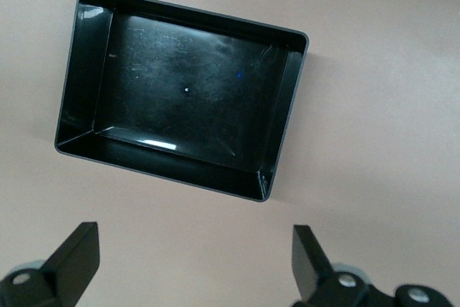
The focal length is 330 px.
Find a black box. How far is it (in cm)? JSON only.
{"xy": [82, 77], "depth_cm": 50.0}
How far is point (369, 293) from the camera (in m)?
0.102
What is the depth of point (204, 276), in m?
0.590
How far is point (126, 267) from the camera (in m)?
0.600
